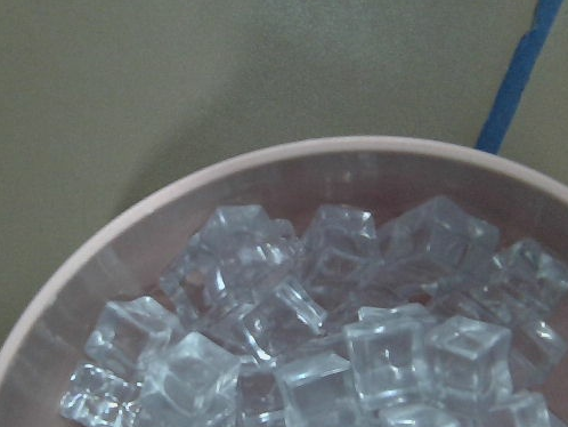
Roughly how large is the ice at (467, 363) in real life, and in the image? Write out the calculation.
Actual size ≈ 3.0 cm
Opposite edges: (467, 318), (469, 414)
Size in pixels = √((469 − 467)² + (414 − 318)²) = 96 px
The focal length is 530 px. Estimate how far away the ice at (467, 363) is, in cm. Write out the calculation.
Distance = focal length × actual size ÷ size in pixels = 530 × 3.0 ÷ 96 = 16.6 cm
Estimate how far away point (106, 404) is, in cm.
17.0
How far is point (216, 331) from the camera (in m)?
0.171
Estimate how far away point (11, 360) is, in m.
0.126
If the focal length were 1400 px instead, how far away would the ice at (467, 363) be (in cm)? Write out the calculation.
Distance = focal length × actual size ÷ size in pixels = 1400 × 3.0 ÷ 96 = 43.8 cm
